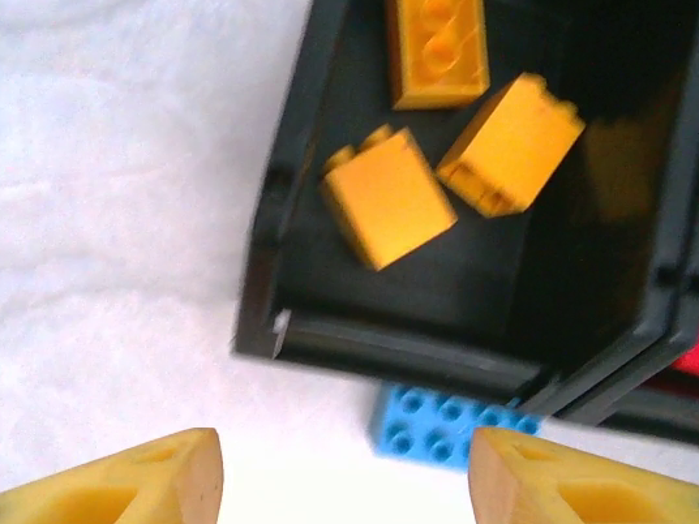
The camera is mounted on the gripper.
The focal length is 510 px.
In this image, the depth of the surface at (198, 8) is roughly 20.3 cm.
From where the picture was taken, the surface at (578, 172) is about 19.2 cm away.
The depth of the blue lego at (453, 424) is 19.8 cm.
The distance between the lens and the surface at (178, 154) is 20.2 cm.
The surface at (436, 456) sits 19.9 cm from the camera.
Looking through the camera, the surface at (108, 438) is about 19.9 cm away.
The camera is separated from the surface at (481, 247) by 21.7 cm.
